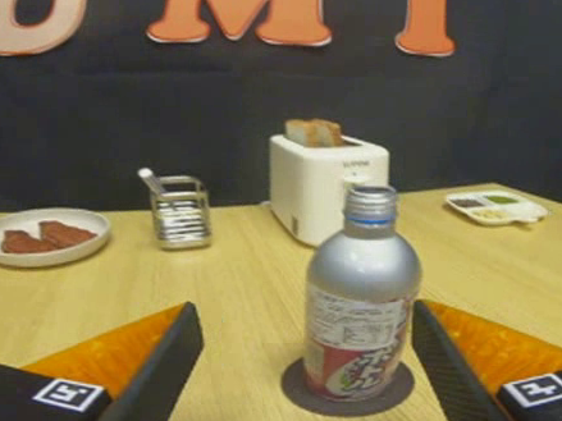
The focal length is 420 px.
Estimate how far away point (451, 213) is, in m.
0.604
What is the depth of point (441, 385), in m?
0.111
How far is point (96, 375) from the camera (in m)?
0.094
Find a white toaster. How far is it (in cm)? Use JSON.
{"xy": [324, 183], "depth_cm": 46.3}
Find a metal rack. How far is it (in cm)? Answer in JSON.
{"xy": [178, 211], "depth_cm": 46.8}
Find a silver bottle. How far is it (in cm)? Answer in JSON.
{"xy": [361, 302], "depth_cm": 19.6}
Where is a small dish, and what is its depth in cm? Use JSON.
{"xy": [496, 206], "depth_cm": 59.1}
